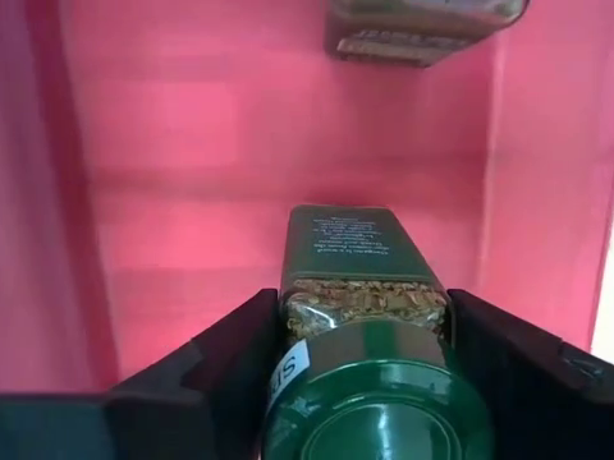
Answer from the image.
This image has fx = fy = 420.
[request] How far from the camera would you say point (585, 88) is?
[reply] 6.5 in
[request] How far from the camera would you say point (128, 406) is?
[reply] 1.6 in
[request] How far from the camera would you say the green-lidded jar at (363, 313) is?
[reply] 3.4 in
[request] How far from the camera would you say point (572, 199) is?
[reply] 7.0 in
[request] How far from the camera would you say point (306, 437) is?
[reply] 2.7 in
[request] How far from the camera would you say point (63, 277) is?
[reply] 6.6 in
